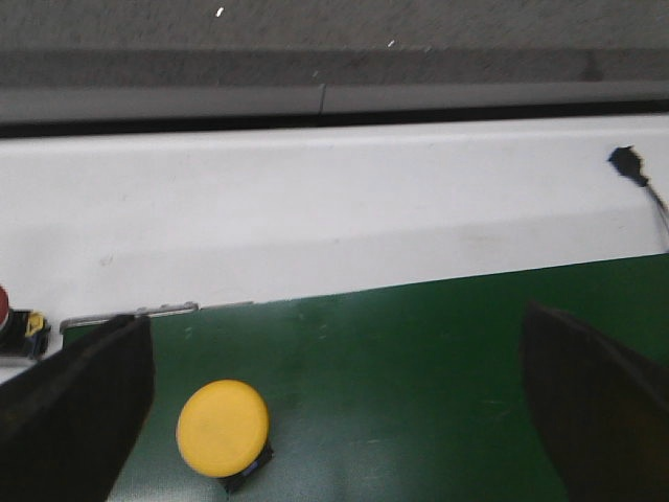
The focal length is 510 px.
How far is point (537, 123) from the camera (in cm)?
51.2
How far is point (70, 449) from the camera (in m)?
0.07
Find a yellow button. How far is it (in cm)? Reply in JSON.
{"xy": [224, 418], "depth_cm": 22.0}
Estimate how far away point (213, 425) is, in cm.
21.8
